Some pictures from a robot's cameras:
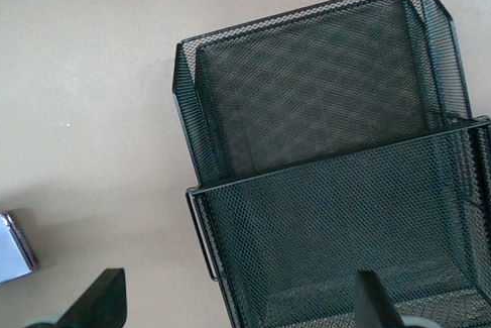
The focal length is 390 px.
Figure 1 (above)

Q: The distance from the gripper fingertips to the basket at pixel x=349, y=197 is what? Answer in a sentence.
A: The distance separating the basket at pixel x=349, y=197 from the fingertips is 32.3 cm.
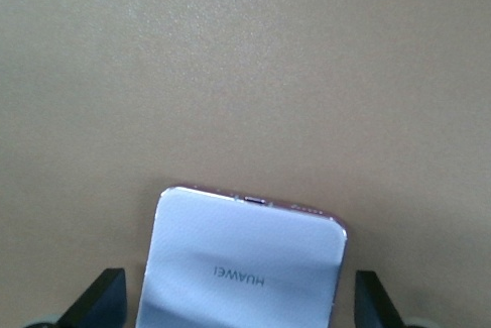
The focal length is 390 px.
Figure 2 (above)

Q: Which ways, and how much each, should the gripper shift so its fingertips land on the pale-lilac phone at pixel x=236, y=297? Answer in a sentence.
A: The fingertips will meet the pale-lilac phone at pixel x=236, y=297 after a gripper-frame move of 0.2 cm left, 0.2 cm down and 1.1 cm back.
